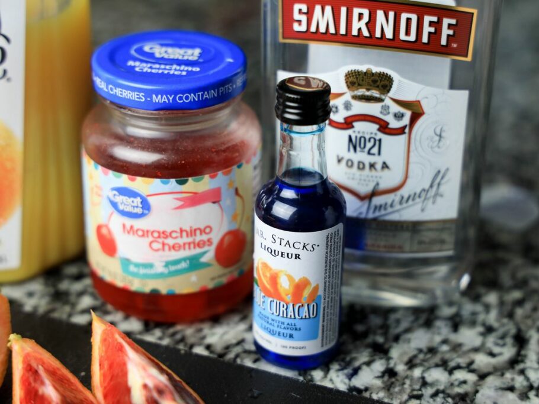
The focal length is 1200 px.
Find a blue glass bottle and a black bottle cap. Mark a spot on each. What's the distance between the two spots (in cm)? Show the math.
Blue glass bottle: pixel (302, 203), depth ≈ 44.5 cm
Black bottle cap: pixel (303, 100), depth ≈ 42.7 cm
Offset across the image ≈ 3.7 cm
Depth offset = 44.5 - 42.7 = 1.8 cm
Straight-line distance = sqrt(offset across the image^2 + depth offset^2) = sqrt(3.7^2 + 1.8^2) = 4.1 cm
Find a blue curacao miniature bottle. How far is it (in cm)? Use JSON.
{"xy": [299, 236], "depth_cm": 44.6}
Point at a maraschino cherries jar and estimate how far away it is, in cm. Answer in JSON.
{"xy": [170, 176], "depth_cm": 46.6}
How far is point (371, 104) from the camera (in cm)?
48.0
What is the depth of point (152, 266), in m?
0.483
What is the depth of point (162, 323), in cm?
50.2
